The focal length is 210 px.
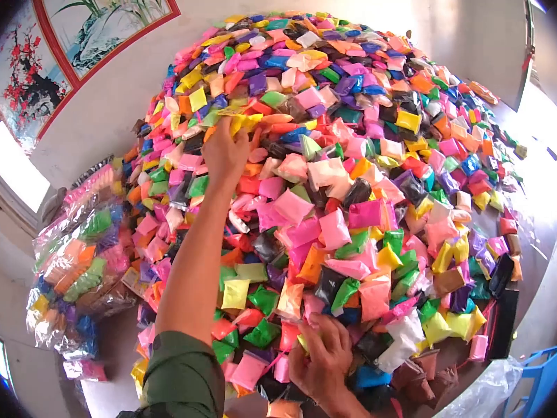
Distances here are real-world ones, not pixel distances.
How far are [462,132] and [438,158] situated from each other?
0.143m

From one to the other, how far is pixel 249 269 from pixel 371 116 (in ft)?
1.540

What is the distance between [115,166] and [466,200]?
1188mm

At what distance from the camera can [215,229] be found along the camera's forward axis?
30.8 centimetres

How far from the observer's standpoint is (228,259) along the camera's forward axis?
42.5cm

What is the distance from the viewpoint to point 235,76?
1.507ft

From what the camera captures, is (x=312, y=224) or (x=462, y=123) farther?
(x=462, y=123)

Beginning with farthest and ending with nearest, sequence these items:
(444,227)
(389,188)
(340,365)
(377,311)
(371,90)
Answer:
(371,90), (389,188), (444,227), (377,311), (340,365)

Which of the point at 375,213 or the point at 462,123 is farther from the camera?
the point at 462,123

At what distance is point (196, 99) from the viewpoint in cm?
47.6

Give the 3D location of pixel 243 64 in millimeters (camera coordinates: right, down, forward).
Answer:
(-94, -386, 472)

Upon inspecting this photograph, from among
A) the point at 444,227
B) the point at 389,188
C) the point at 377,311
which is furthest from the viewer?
the point at 389,188

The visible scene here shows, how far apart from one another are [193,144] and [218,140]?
0.623 feet

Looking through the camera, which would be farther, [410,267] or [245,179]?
[245,179]

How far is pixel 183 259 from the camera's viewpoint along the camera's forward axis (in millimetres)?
261

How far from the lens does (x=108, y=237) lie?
45.7cm

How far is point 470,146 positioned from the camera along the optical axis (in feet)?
1.290

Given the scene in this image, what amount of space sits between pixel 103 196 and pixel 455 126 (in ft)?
3.433

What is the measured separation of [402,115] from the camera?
44.0 centimetres

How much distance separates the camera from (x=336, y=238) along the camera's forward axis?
330 millimetres

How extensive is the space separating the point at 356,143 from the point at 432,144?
258 millimetres

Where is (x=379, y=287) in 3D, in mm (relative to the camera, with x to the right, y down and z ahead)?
(154, 120, 286)

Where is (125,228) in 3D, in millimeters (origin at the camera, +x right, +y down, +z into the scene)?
(-478, 63, 539)
